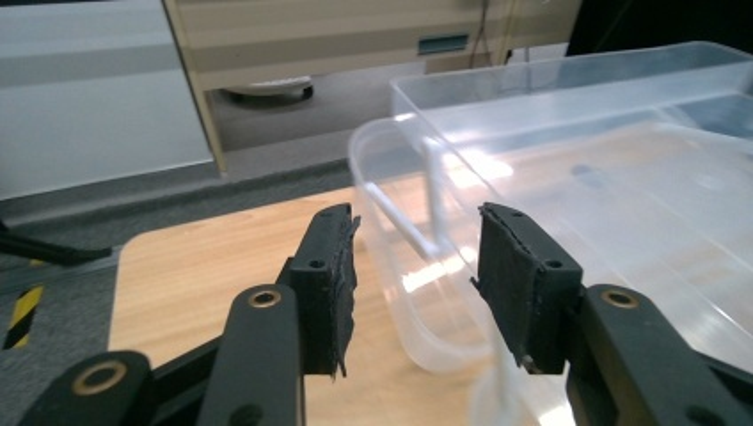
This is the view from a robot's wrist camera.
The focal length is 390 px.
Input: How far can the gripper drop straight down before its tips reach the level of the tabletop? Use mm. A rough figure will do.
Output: about 214mm
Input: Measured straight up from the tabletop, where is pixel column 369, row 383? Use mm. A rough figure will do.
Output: about 0mm
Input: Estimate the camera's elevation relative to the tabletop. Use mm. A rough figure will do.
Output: about 296mm
